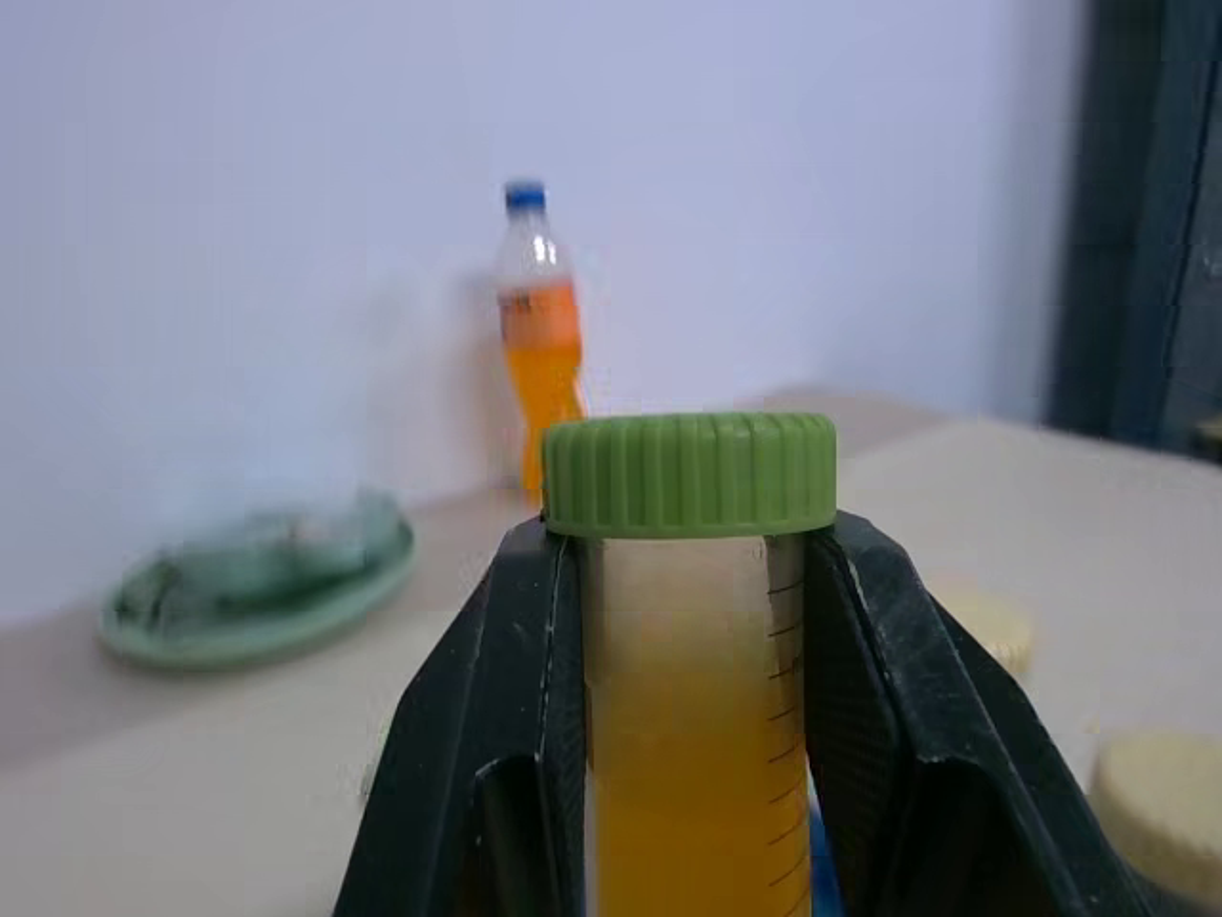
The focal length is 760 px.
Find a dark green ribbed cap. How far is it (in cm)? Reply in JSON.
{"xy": [669, 476], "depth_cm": 7.6}
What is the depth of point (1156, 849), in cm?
14.3
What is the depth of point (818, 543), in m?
0.082
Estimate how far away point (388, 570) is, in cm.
49.7
